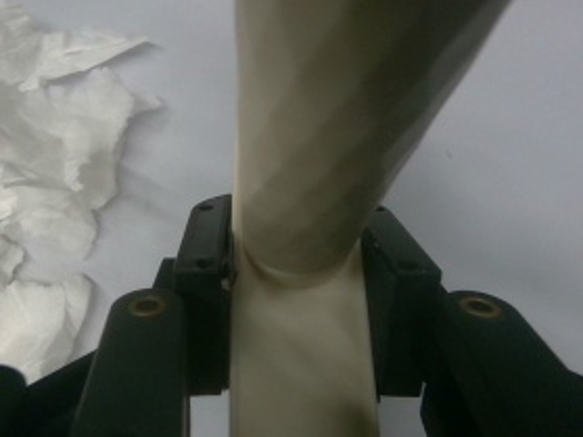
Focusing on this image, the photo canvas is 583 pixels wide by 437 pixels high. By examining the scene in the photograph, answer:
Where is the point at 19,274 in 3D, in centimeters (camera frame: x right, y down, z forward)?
(-11.6, 2.4, 18.2)

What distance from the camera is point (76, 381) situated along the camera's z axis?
0.066m

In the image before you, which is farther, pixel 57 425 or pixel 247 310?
pixel 247 310

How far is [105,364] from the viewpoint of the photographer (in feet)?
0.192

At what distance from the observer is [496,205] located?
195mm

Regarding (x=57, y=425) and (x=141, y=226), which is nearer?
(x=57, y=425)

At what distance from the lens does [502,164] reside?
0.665 feet

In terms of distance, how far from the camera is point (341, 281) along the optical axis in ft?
0.294

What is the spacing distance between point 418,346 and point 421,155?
136 millimetres

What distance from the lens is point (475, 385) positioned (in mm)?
61

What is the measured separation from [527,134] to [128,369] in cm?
20.3

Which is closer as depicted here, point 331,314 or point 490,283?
point 331,314

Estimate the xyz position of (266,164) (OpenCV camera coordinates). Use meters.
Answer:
(-0.004, -0.007, 0.061)

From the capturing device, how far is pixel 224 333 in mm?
81

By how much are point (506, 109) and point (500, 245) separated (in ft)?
0.220

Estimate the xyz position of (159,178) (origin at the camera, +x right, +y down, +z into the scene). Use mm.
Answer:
(-60, -18, 202)

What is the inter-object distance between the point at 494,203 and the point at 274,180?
0.515ft

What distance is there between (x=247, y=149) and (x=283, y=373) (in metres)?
0.041

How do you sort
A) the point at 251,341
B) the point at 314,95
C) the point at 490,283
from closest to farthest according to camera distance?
1. the point at 314,95
2. the point at 251,341
3. the point at 490,283

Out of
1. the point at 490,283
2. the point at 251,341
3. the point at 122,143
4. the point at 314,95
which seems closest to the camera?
the point at 314,95

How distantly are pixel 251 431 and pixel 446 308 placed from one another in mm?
38

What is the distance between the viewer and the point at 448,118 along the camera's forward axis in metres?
0.213

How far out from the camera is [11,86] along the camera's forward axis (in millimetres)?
195
